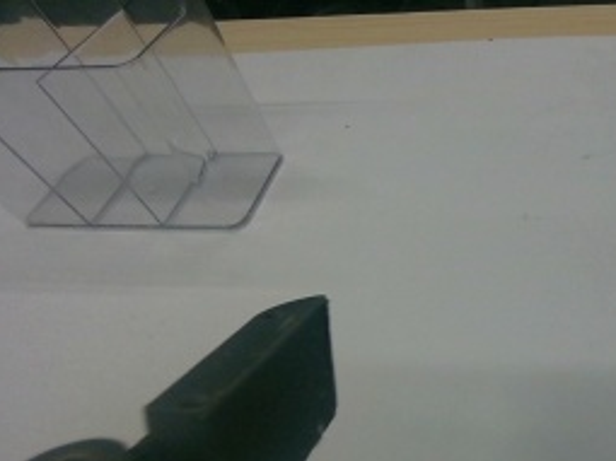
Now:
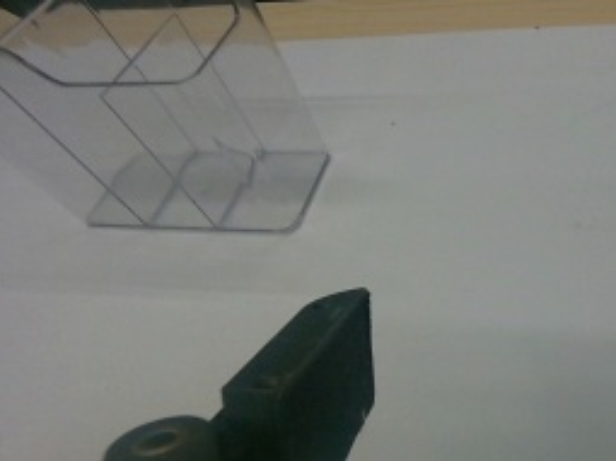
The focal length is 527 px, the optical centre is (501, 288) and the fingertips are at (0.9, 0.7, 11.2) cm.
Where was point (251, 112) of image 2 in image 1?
[205, 118]
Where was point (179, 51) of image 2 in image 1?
[122, 41]
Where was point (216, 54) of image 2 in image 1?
[163, 51]
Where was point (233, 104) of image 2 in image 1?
[187, 111]
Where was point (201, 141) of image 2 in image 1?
[153, 144]
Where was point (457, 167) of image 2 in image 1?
[408, 165]
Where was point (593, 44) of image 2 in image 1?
[544, 54]
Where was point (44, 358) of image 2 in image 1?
out of view
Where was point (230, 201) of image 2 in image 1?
[179, 200]
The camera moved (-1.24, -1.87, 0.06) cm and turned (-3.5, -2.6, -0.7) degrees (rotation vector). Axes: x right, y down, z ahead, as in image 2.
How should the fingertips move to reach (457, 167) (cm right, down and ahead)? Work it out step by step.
Match in image 1: (408, 165)
Lens distortion: small
Corrected for the turn = (408, 165) rotated by (3.5, 2.6, 0.7) degrees = (433, 131)
Shift in y = 131 - 167 = -36 px
Pixels from centre = 131 - 288 = -157 px
Depth = (focal length * move down - pixels from centre * move ahead) / shift = (527 * (-1.87) - (-157) * 0.06) / (-36) = (-985.49 - (-9.42)) / (-36) = -976.07 / (-36) = 27.1 cm
Right of the camera = (x - centre x) * depth / focal length = (457 - 501) * 27.1 / 527 = -2.3 cm
Down from the camera = (y - centre y) * depth / focal length = (167 - 288) * 27.1 / 527 = -6.2 cm
From the fingertips = (right, down, depth) - fingertips = (-2.3, -6.2, 27.1) - (0.9, 0.7, 11.2) = (-3.2, -6.9, 15.9) cm
Between the fingers? no
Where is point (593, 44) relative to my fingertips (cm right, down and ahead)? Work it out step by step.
Match in image 1: (544, 54)
Lens distortion: small
Corrected for the turn = (544, 54) rotated by (3.5, 2.6, 0.7) degrees = (573, 14)
Shift in y = 14 - 44 = -30 px
Pixels from centre = 14 - 288 = -274 px
Depth = (focal length * move down - pixels from centre * move ahead) / shift = (527 * (-1.87) - (-274) * 0.06) / (-30) = (-985.49 - (-16.44)) / (-30) = -969.05 / (-30) = 32.3 cm
Right of the camera ≈ 5.6 cm
Down from the camera ≈ -15.1 cm
From the fingertips = (right, down, depth) - fingertips = (5.6, -15.1, 32.3) - (0.9, 0.7, 11.2) = (4.7, -15.8, 21.1) cm
Between the fingers? no
